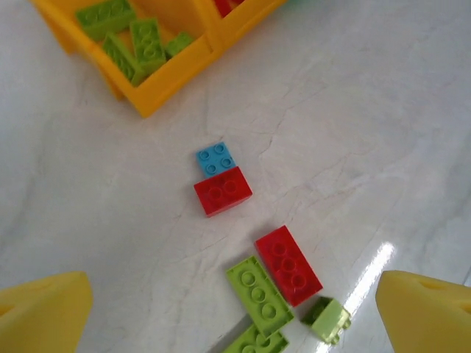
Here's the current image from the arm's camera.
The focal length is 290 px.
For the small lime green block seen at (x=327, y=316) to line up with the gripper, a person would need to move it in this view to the left.
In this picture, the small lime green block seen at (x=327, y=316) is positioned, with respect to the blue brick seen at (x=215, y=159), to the right.
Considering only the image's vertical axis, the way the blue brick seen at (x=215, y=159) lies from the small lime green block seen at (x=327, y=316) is up.
